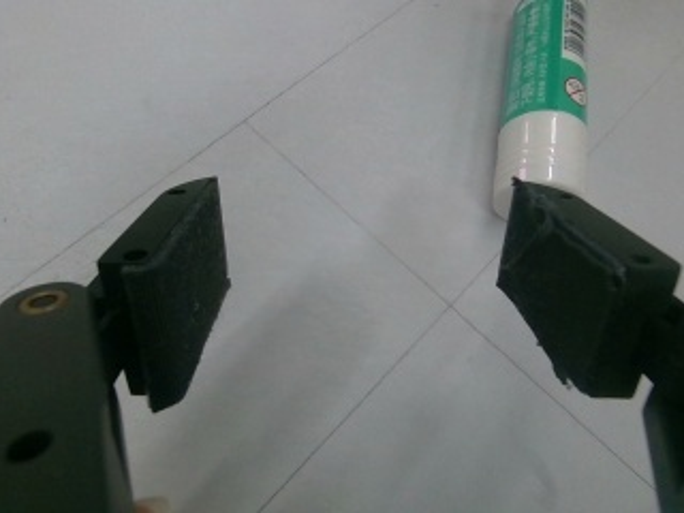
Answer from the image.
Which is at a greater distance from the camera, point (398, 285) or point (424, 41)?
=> Point (424, 41), by depth.
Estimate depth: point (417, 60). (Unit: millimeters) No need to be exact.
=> 175 millimeters, roughly.
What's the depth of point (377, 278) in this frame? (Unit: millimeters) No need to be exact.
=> 141 millimeters from the camera.
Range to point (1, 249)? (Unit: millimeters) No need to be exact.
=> 137 millimeters from the camera.
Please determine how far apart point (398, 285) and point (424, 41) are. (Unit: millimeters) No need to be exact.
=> Somewhere around 100 millimeters.
